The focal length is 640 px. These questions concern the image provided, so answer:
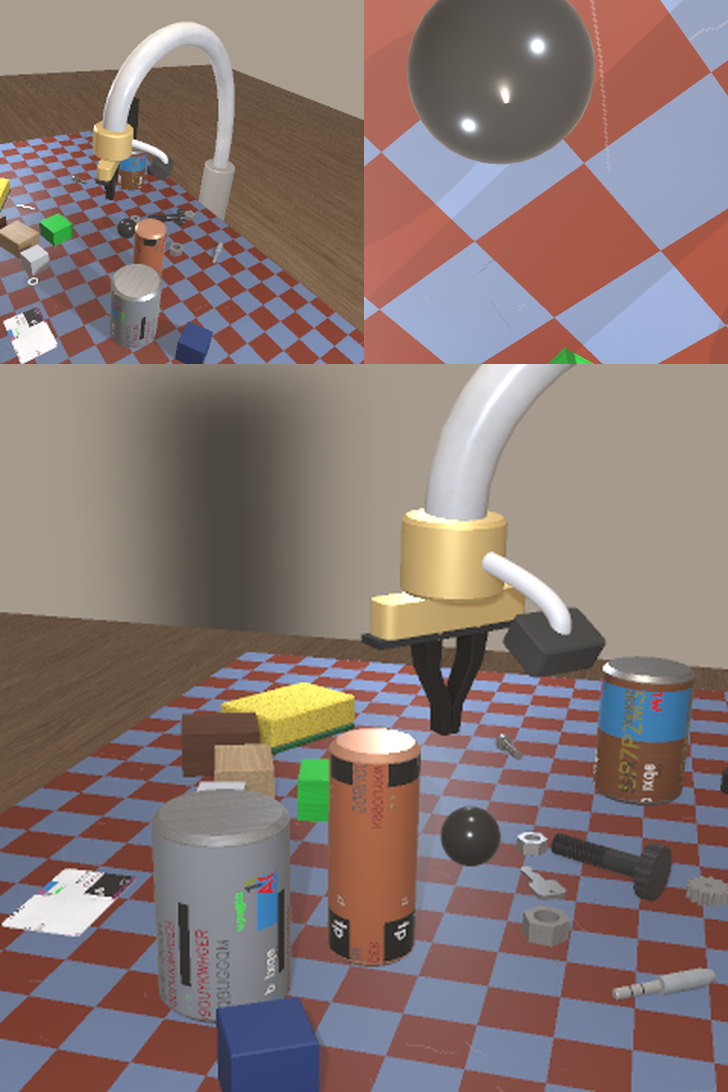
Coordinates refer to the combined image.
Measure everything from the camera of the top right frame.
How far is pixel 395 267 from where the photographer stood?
19.6cm

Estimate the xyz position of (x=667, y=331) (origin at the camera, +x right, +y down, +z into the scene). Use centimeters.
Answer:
(4.0, 5.1, 22.3)

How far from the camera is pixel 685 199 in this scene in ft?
0.649

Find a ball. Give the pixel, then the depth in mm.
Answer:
(501, 69), 126 mm

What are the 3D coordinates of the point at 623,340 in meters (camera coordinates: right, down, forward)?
(0.026, 0.054, 0.223)

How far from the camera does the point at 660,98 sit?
0.180 metres

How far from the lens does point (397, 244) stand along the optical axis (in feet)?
0.630

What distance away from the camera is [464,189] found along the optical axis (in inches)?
7.31

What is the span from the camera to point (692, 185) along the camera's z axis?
0.196 meters

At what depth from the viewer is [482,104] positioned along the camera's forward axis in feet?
0.420

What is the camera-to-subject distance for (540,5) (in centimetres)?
13.1
